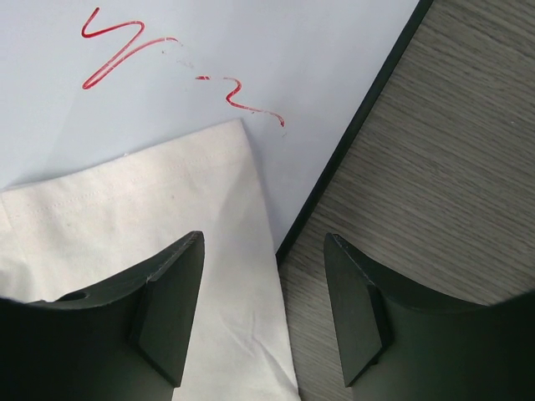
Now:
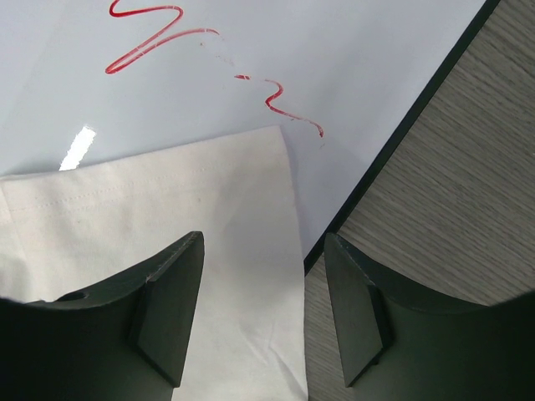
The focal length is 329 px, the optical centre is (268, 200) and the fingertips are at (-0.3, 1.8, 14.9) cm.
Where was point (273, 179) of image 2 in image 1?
[239, 171]
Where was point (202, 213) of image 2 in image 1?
[177, 209]
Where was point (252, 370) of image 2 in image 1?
[239, 362]
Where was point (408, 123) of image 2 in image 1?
[369, 102]
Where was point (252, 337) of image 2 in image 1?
[235, 328]
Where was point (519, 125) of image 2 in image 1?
[491, 94]
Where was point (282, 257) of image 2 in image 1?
[254, 247]
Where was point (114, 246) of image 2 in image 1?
[101, 246]
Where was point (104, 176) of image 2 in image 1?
[88, 181]
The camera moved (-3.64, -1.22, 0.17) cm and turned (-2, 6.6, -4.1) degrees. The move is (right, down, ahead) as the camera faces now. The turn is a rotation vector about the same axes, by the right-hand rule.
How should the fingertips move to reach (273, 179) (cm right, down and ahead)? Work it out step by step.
Same point in image 1: (239, 171)
Lens distortion: small
Corrected for the turn = (239, 171) rotated by (2, -6.6, 4.1) degrees = (203, 155)
Parallax in x = 203 - 273 = -70 px
Pixels from centre = 203 - 268 = -65 px
Depth = (focal length * move right - pixels from centre * move ahead) / parallax = (329 * (-3.64) - (-65) * 0.17) / (-70) = (-1197.56 - (-11.05)) / (-70) = -1186.51 / (-70) = 17.0 cm
Right of the camera = (x - centre x) * depth / focal length = (273 - 268) * 17.0 / 329 = 0.3 cm
Down from the camera = (y - centre y) * depth / focal length = (179 - 200) * 17.0 / 329 = -1.1 cm
Offset = (right, down, depth) - fingertips = (0.3, -1.1, 17.0) - (-0.3, 1.8, 14.9) = (0.6, -2.9, 2.1) cm
Would closing now pinch that exact spot? no
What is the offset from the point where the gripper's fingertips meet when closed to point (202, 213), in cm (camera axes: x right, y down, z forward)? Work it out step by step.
Same point in image 1: (177, 209)
Lens distortion: small
Corrected for the turn = (177, 209) rotated by (2, -6.6, 4.1) degrees = (135, 189)
Parallax in x = 135 - 202 = -67 px
Pixels from centre = 135 - 268 = -133 px
Depth = (focal length * move right - pixels from centre * move ahead) / parallax = (329 * (-3.64) - (-133) * 0.17) / (-67) = (-1197.56 - (-22.61)) / (-67) = -1174.95 / (-67) = 17.5 cm
Right of the camera = (x - centre x) * depth / focal length = (202 - 268) * 17.5 / 329 = -3.5 cm
Down from the camera = (y - centre y) * depth / focal length = (213 - 200) * 17.5 / 329 = 0.7 cm
Offset = (right, down, depth) - fingertips = (-3.5, 0.7, 17.5) - (-0.3, 1.8, 14.9) = (-3.2, -1.1, 2.6) cm
Would closing now pinch that exact spot? no
